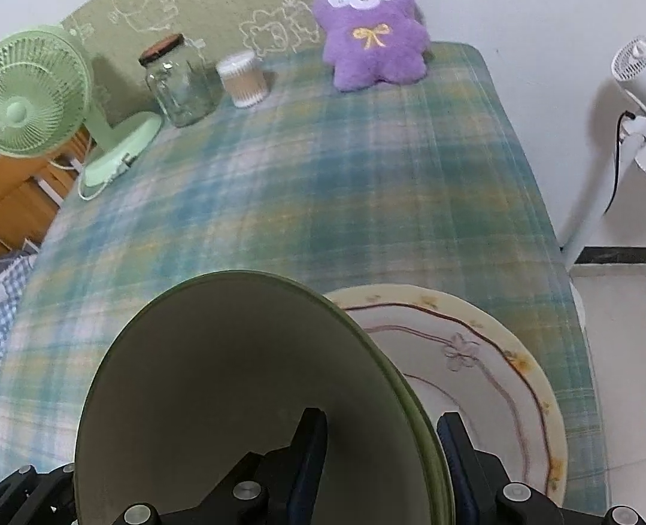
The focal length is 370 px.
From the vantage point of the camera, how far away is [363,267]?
0.941 ft

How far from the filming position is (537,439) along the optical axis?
0.461ft

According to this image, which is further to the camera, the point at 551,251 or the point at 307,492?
the point at 551,251

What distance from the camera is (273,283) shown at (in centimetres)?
10.4

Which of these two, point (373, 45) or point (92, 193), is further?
point (92, 193)

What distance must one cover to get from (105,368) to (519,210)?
1.007 ft

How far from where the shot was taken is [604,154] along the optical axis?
0.612m

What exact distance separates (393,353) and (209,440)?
0.116 m

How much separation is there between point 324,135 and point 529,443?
362 millimetres

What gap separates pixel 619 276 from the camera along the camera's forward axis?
2.952ft

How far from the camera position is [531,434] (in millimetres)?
144

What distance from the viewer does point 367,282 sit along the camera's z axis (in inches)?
10.95

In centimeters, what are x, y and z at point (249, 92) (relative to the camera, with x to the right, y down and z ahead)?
(-11.1, -24.5, 48.4)

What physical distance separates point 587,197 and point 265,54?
77.8cm

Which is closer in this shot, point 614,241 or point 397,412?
point 397,412

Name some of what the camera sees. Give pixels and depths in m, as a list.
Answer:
- green bowl (239, 397): 0.126 m

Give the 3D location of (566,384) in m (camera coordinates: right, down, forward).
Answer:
(0.158, 0.075, 0.194)

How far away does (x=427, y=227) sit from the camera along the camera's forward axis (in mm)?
293
